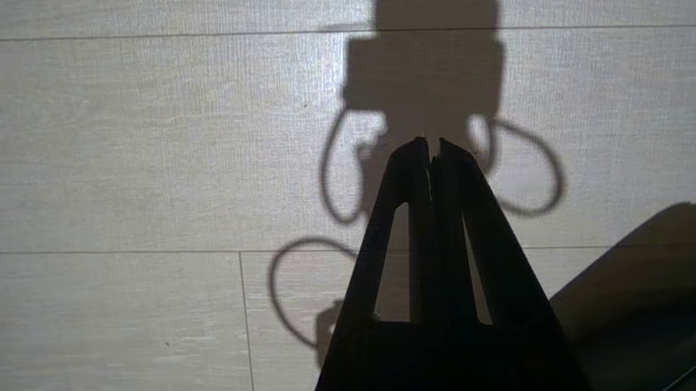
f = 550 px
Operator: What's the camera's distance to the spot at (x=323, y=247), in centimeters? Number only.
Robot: 51.9
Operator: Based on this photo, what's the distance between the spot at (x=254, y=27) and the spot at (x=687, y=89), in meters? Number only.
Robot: 0.372
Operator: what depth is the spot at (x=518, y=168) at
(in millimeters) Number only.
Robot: 484
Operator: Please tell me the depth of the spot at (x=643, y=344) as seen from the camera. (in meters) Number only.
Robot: 0.464
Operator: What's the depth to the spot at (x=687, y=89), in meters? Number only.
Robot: 0.453
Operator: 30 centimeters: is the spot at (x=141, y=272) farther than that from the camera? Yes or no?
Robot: Yes.
